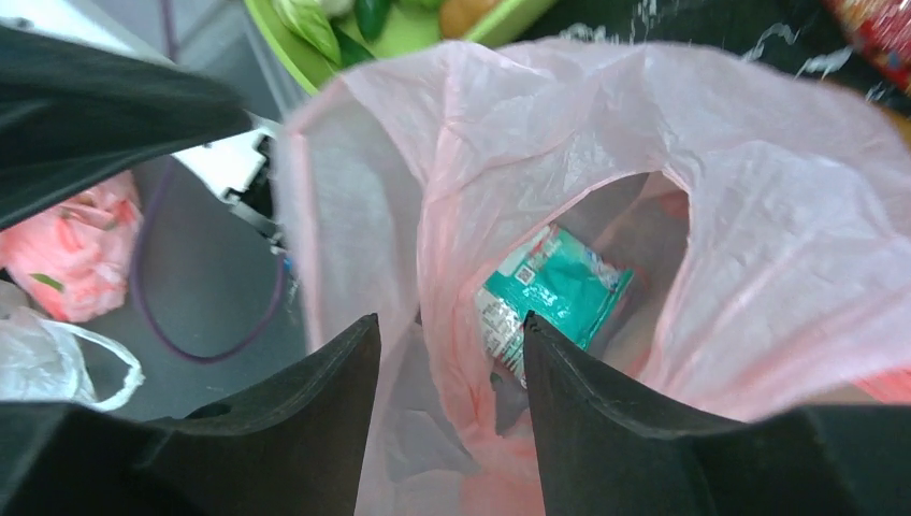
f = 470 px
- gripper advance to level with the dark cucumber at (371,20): 39.8 centimetres.
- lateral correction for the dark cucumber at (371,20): Left.
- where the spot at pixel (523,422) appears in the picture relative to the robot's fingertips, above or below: Below.
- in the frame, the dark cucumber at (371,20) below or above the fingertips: Above.
